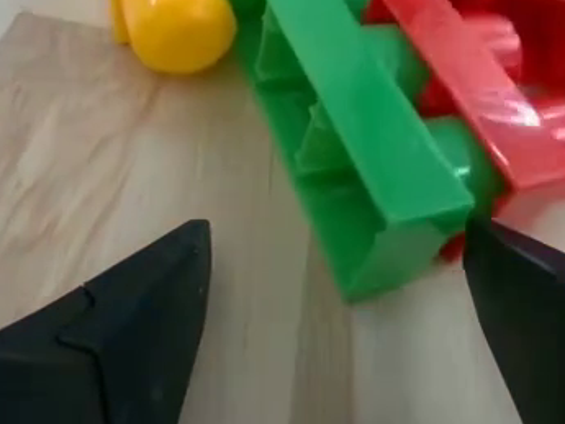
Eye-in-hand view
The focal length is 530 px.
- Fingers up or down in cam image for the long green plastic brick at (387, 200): up
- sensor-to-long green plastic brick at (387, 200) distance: 0.091 m
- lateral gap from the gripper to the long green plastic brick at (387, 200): right: 0.005 m
